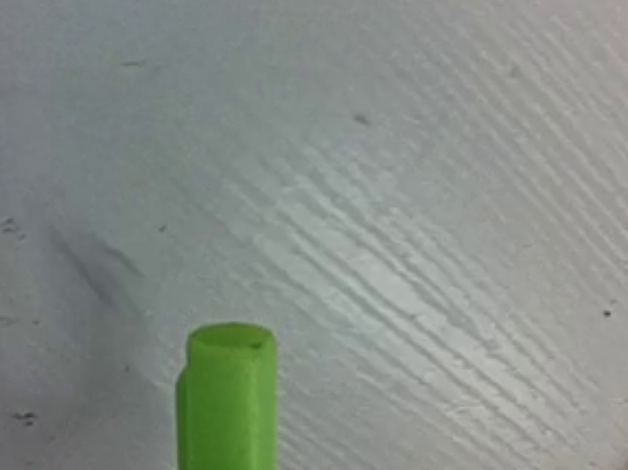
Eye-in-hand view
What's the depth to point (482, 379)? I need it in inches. 6.1 inches
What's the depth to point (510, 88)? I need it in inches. 5.9 inches
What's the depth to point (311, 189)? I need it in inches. 5.5 inches
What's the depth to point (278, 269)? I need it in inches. 5.5 inches
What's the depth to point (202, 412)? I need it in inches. 3.4 inches
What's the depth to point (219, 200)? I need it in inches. 5.4 inches
